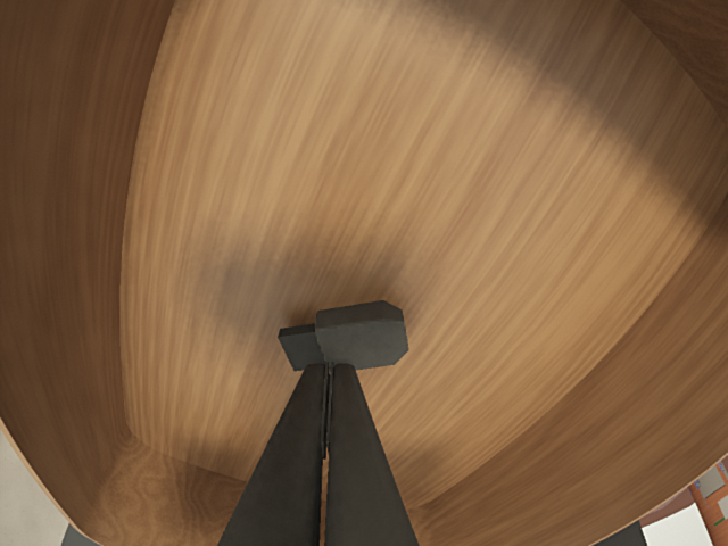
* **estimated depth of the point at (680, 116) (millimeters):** 89
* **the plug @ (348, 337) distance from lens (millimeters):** 125
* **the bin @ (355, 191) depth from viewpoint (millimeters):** 109
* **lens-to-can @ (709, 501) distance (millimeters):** 232
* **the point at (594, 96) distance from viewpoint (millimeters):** 90
